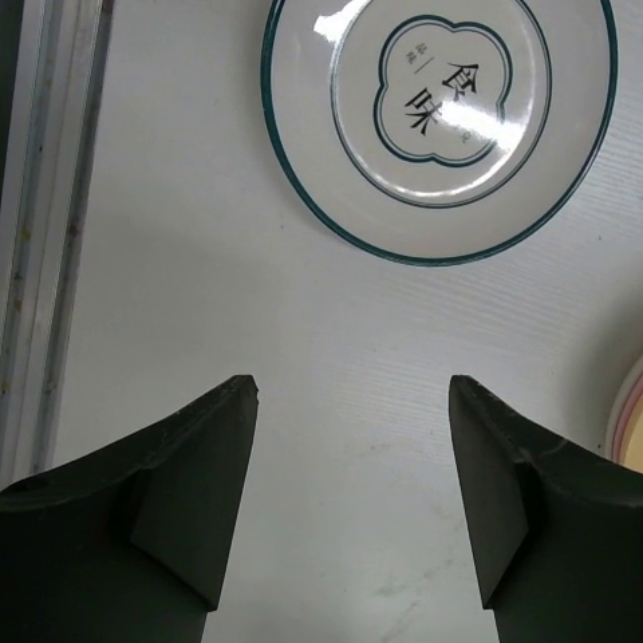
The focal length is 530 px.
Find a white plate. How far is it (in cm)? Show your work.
Pixel: (436, 126)
Edge pixels: (269, 132), (604, 132)
Size in pixels = 604 - 269 = 335 px
Real size ≈ 17.6 cm
Depth = focal length · real size / size in pixels = 530 · 17.6 / 335 = 27.8 cm
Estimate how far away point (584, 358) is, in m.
0.35
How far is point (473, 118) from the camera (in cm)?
28.0
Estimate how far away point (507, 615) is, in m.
0.09
